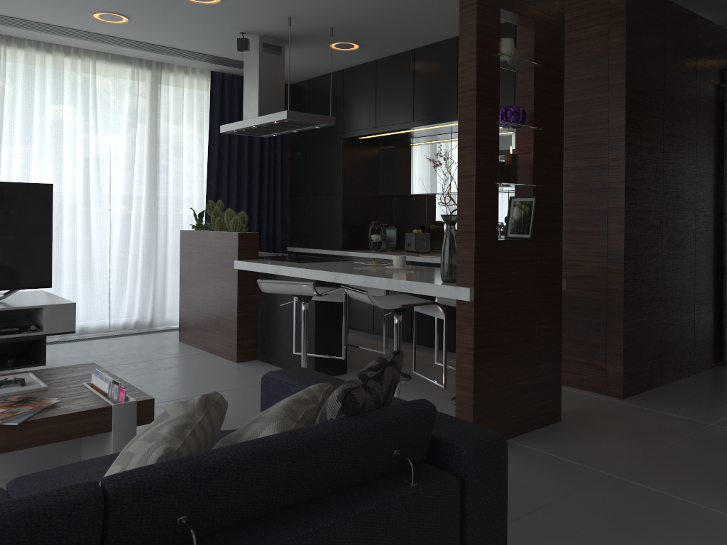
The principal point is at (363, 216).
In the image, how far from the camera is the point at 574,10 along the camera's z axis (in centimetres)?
407

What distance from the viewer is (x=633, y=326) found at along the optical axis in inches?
152

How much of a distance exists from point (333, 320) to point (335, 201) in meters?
2.15

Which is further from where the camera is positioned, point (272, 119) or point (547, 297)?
point (272, 119)

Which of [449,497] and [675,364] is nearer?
[449,497]

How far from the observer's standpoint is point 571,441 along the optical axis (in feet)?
10.0

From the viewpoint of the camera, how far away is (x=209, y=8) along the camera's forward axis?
444 cm

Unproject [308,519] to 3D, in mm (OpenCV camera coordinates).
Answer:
(-115, 634, 1314)

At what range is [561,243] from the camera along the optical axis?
3362mm

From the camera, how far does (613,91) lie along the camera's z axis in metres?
3.85

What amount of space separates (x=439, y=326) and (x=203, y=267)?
6.50 feet

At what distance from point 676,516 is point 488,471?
1138 mm

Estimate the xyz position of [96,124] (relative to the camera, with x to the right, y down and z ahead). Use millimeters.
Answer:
(-2407, -829, 5648)

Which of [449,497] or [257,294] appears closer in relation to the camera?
[449,497]

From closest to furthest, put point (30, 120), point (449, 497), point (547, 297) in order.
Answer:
point (449, 497), point (547, 297), point (30, 120)

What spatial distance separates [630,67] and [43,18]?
4152mm

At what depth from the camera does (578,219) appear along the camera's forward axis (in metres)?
4.02

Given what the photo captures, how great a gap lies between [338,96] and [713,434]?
14.2 ft

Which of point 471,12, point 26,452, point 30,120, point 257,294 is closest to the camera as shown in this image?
point 26,452

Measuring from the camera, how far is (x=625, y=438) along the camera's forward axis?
3109 mm

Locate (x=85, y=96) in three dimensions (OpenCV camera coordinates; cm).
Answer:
(-247, -107, 558)

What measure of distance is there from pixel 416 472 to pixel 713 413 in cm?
273

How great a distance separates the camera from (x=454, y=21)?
467 cm
